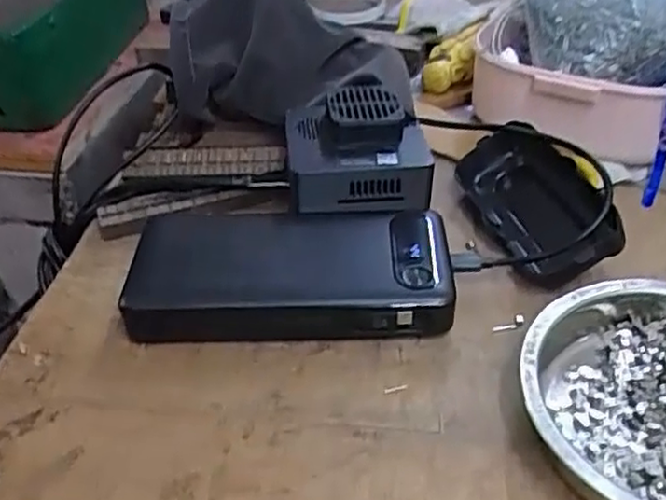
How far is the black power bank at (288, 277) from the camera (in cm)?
34.2
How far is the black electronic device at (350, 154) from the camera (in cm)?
37.7
